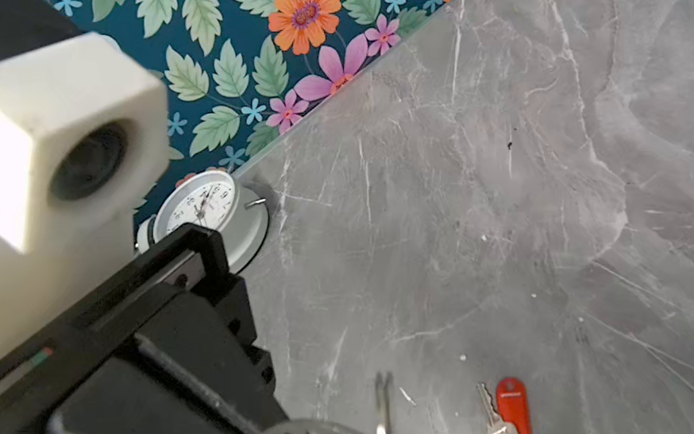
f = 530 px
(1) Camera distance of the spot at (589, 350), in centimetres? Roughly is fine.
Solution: 38 cm
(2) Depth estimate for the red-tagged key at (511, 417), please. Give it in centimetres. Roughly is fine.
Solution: 38 cm
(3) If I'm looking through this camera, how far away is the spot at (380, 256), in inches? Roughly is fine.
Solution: 20 in
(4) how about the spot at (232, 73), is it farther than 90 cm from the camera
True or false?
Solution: false
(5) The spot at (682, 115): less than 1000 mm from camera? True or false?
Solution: true
